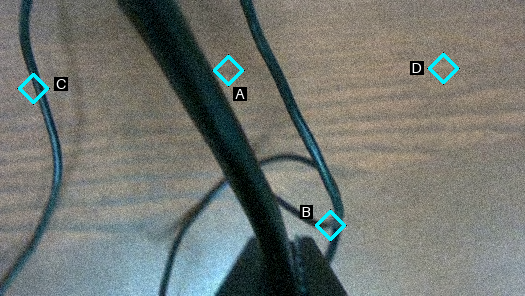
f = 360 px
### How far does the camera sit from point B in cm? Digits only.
29.1

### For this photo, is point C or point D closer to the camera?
point C

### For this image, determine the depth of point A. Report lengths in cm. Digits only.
27.9

